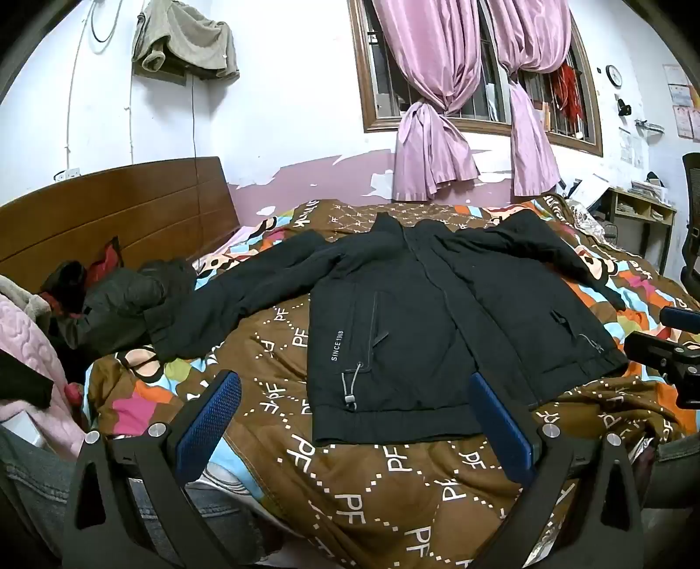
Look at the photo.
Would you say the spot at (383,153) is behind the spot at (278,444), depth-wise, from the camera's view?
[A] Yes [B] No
A
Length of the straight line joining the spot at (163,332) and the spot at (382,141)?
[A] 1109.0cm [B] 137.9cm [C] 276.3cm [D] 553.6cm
B
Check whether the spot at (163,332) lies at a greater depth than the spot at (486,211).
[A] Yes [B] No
B
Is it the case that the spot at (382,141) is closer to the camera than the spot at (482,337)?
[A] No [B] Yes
A
